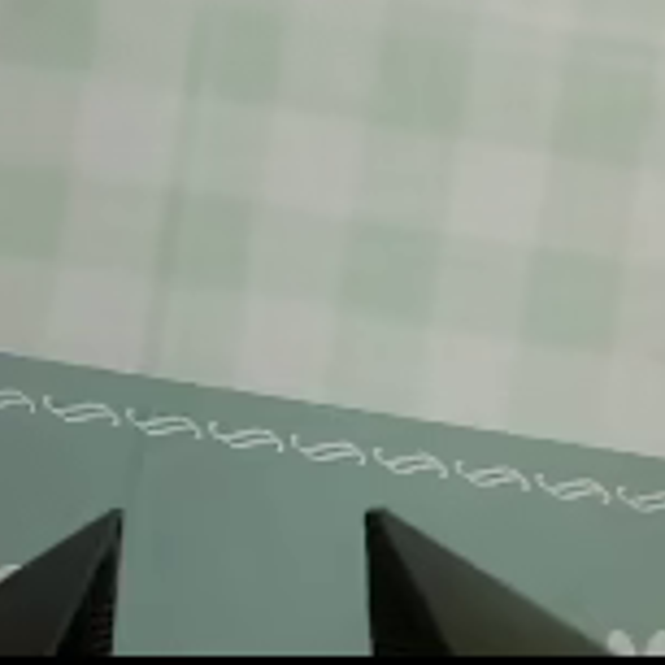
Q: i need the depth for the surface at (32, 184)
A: About 41.3 cm.
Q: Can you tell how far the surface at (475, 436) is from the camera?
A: Around 43.7 cm.
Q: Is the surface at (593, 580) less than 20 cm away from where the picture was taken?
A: No
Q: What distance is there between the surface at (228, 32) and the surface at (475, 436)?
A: Around 20.3 cm, point to point.
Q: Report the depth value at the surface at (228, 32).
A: Maybe 42.1 cm.
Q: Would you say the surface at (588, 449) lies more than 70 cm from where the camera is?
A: No
